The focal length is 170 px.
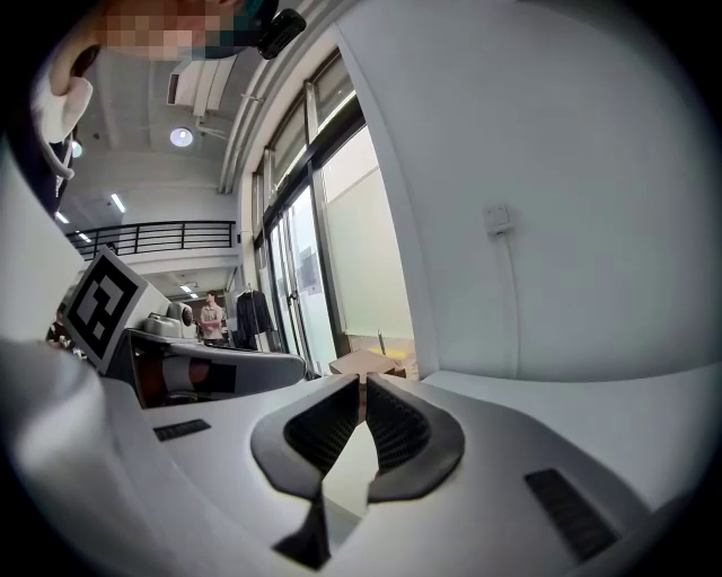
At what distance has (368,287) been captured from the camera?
1.271 m

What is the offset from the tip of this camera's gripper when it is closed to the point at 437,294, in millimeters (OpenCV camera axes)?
(289, -32, 485)

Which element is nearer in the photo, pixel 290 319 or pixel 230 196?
pixel 290 319

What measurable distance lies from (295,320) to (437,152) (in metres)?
2.187

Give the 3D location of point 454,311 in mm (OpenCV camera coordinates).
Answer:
(330, 80, 552)

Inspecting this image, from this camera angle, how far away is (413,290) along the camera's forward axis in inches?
25.19

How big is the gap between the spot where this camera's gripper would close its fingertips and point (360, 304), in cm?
125.3

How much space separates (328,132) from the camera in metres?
1.242

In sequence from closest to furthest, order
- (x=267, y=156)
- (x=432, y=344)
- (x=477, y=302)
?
(x=477, y=302), (x=432, y=344), (x=267, y=156)

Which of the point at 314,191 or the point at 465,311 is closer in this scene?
the point at 465,311

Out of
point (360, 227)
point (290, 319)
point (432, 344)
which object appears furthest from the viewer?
point (290, 319)

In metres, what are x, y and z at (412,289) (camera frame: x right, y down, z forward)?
(0.202, 0.000, 0.643)

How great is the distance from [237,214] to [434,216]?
15.588 feet

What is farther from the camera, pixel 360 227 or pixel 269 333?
pixel 269 333

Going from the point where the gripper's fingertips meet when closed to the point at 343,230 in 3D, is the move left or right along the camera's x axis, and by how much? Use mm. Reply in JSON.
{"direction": "left", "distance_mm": 135}

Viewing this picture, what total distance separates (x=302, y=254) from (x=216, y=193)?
14.123 feet

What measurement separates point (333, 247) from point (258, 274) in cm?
264.5

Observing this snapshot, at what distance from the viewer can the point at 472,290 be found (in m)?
0.504

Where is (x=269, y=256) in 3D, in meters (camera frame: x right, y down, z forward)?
(-1.548, -0.555, 2.669)

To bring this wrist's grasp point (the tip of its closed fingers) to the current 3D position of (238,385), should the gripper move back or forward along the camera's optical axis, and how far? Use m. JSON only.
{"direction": "back", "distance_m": 0.025}

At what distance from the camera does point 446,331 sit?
577 mm

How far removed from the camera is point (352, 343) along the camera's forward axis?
1.501 m

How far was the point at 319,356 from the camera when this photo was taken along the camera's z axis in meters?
1.899

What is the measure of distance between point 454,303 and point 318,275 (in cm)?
136.4

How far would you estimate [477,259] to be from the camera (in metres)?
0.482

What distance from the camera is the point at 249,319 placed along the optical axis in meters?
2.360

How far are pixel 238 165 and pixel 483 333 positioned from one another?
540.0cm
